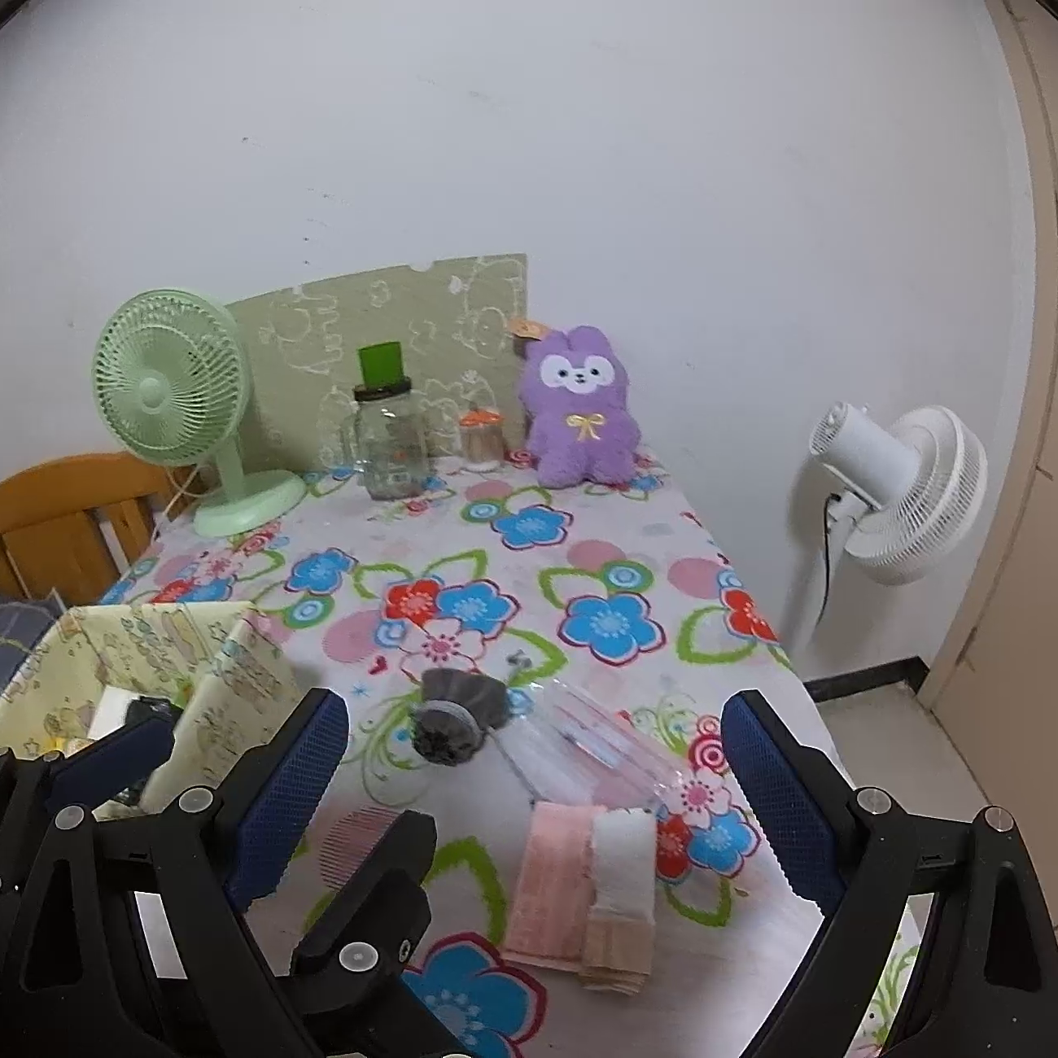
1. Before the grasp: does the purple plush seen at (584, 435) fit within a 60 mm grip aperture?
no
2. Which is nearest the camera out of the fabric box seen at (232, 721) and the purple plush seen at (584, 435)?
the fabric box
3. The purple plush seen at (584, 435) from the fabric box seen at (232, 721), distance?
roughly 473 mm
